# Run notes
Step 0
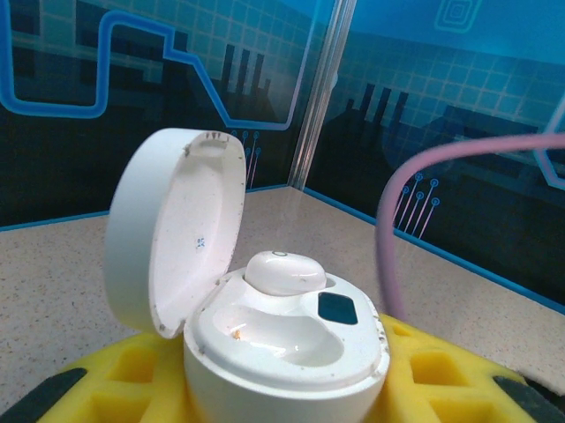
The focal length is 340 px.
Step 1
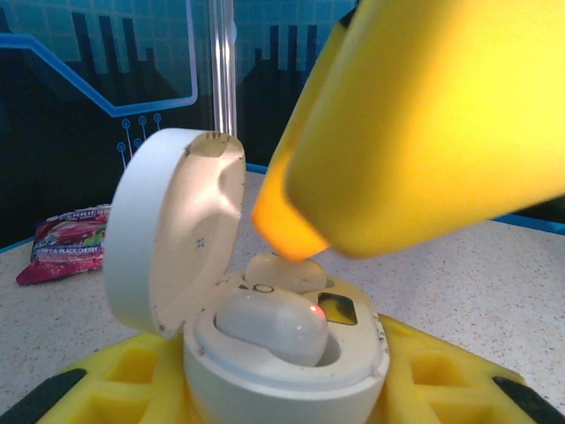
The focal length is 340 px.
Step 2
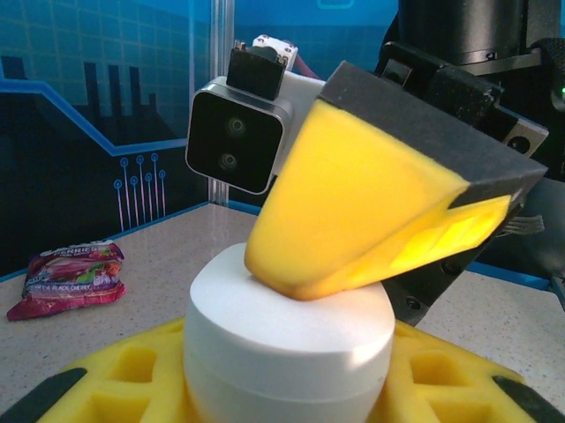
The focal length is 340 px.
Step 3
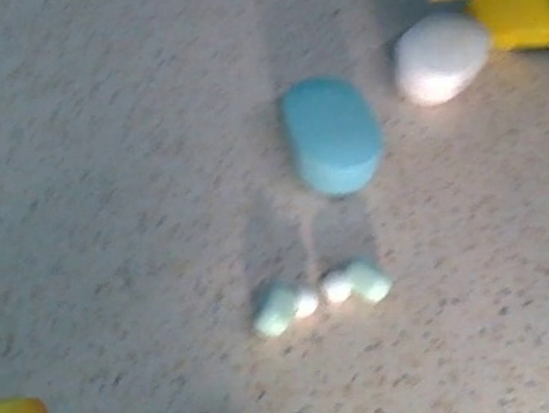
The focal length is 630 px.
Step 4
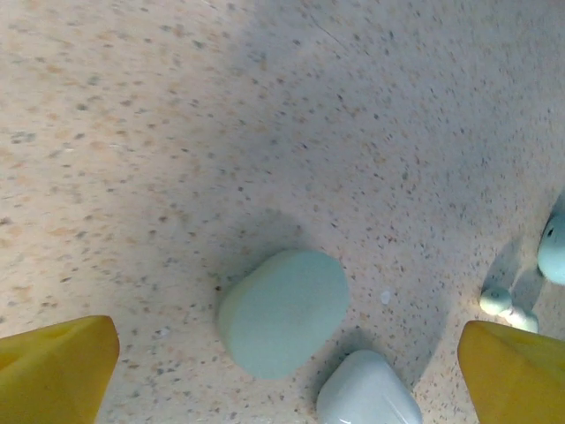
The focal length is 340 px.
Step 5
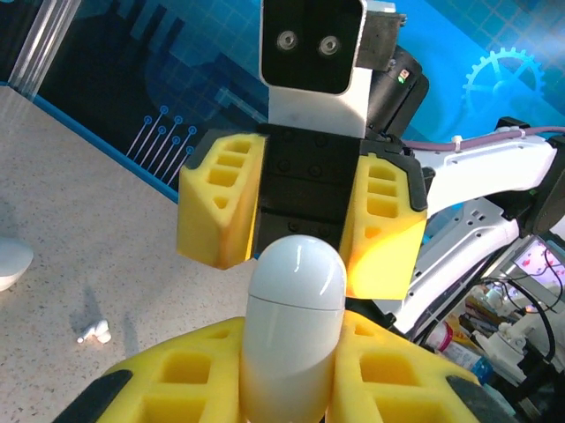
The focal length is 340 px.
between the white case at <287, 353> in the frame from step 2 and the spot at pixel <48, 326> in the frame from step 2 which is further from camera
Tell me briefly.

Farther: the spot at pixel <48, 326> in the frame from step 2

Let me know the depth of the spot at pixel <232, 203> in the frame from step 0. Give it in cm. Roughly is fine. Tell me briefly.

Maybe 9 centimeters.

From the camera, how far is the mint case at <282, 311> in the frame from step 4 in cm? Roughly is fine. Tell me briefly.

The depth is 14 centimeters.

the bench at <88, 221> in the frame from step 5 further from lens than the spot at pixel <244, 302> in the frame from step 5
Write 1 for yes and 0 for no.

0

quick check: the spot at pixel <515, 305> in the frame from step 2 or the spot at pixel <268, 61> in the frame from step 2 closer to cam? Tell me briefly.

the spot at pixel <268, 61> in the frame from step 2

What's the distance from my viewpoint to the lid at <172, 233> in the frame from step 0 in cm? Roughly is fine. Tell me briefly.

Roughly 6 centimeters.

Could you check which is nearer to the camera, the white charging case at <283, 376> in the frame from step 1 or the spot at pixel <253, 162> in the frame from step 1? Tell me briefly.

The white charging case at <283, 376> in the frame from step 1 is nearer.

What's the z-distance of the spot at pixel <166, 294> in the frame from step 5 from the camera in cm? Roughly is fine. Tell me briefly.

It's about 45 centimeters away.

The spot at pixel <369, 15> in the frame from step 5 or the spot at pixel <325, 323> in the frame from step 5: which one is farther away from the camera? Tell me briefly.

That would be the spot at pixel <369, 15> in the frame from step 5.

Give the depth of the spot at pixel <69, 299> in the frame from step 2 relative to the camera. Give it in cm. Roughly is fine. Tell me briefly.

41 centimeters from the camera.

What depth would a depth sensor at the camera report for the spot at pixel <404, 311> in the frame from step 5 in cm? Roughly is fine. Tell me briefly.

Around 43 centimeters.

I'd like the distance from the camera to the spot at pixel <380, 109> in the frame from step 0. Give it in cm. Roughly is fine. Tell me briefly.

Somewhere near 82 centimeters.

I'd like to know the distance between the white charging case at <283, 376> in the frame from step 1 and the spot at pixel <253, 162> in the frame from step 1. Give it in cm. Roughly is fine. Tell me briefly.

I'd say 82 centimeters.

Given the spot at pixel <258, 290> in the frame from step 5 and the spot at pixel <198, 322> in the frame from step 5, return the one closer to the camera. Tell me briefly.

Should be the spot at pixel <258, 290> in the frame from step 5.

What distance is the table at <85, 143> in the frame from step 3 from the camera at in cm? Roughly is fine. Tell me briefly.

I'd say 30 centimeters.

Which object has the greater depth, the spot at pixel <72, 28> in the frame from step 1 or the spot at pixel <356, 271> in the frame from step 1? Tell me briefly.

The spot at pixel <72, 28> in the frame from step 1, it's more distant.

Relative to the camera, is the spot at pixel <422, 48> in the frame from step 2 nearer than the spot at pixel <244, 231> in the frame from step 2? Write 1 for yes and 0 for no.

1

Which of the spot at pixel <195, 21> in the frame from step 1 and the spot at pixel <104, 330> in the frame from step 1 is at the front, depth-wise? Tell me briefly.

The spot at pixel <104, 330> in the frame from step 1 is the nearer one.

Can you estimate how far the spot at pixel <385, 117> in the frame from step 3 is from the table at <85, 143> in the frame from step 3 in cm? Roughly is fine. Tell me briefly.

I get 15 centimeters.

